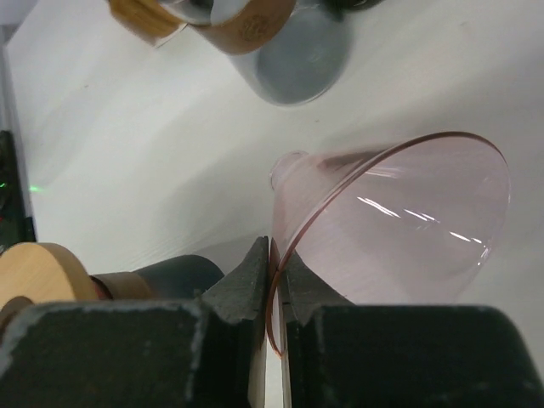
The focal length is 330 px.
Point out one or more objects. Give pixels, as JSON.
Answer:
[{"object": "pink see-through dripper", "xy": [409, 229]}]

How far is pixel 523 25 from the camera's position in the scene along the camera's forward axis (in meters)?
0.198

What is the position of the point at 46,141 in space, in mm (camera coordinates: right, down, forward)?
(-325, -92, 465)

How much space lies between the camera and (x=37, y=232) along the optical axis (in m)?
0.451

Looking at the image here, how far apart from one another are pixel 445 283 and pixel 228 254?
169 mm

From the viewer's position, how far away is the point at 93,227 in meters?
0.388

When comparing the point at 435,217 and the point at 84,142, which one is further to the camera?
the point at 84,142

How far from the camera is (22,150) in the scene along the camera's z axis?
0.499 meters

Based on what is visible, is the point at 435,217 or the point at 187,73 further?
the point at 187,73

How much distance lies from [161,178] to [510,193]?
29.5 centimetres

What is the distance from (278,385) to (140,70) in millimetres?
351

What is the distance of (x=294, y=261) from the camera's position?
11.0cm

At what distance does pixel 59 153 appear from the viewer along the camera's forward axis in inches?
17.44

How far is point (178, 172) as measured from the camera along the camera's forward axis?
0.328 meters

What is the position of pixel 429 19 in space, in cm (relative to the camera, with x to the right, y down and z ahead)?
(10.5, -12.7, 22.5)

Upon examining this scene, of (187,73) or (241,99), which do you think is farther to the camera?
(187,73)

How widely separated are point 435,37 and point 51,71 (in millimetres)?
511

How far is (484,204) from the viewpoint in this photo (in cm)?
19.0
